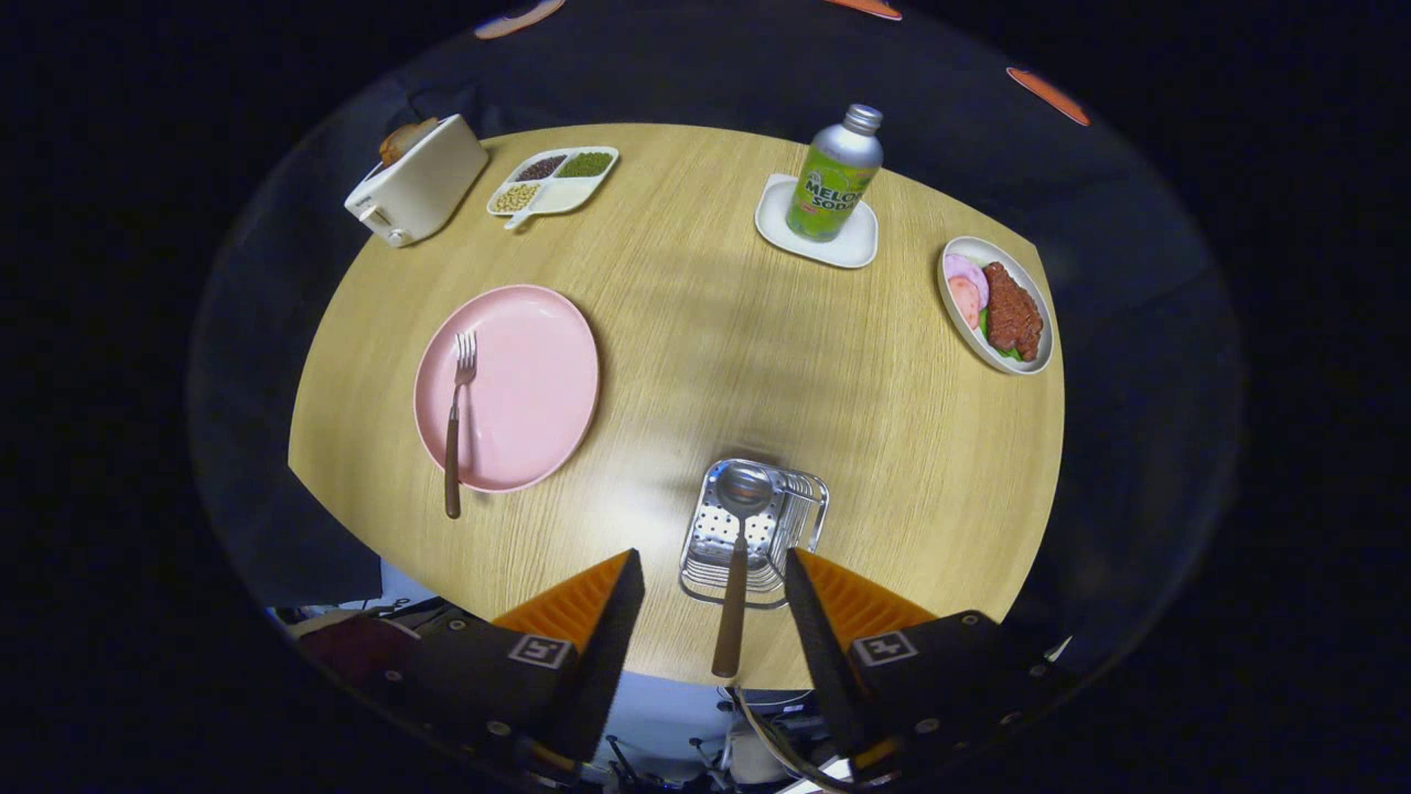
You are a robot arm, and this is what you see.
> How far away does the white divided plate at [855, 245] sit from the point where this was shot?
32.9cm
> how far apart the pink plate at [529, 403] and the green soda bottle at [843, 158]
35.2cm
